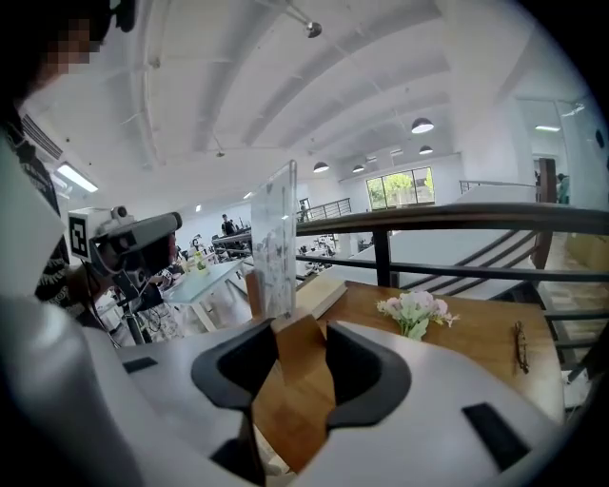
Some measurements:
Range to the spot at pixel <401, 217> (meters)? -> 0.433 m
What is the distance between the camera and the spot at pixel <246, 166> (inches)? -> 157.9 in
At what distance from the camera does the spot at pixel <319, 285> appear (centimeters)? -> 59.3 cm
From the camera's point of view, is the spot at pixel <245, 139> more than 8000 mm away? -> nope
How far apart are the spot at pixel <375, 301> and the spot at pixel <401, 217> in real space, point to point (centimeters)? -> 30.9 cm
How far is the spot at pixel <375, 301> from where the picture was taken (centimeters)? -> 46.0 cm
